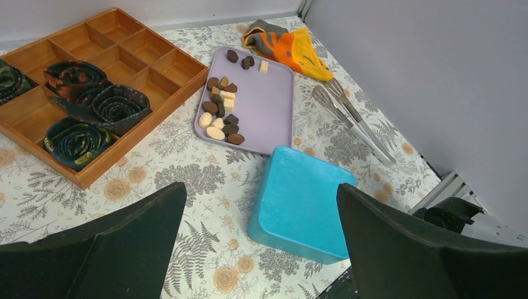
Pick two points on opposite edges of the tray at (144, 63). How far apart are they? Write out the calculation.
Real size: about 27.3 cm
Opposite edges: (47, 36), (139, 140)
Size in the image = sqrt((139 - 47)^2 + (140 - 36)^2) = 139 px
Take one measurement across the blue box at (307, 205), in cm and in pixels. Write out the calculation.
Real size: about 19.1 cm
Opposite edges: (292, 253), (322, 160)
Size in the image = sqrt((322 - 292)^2 + (253 - 160)^2) = 98 px
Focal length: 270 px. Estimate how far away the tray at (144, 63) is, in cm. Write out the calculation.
Distance from the camera = focal length * real size / size in the image = 270 * 27.3 / 139 = 53.0 cm
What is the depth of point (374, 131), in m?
0.753
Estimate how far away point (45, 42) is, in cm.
50.5
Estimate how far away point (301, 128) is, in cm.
66.6
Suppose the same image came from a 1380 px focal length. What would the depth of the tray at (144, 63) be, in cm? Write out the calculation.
Distance from the camera = focal length * real size / size in the image = 1380 * 27.3 / 139 = 271.0 cm
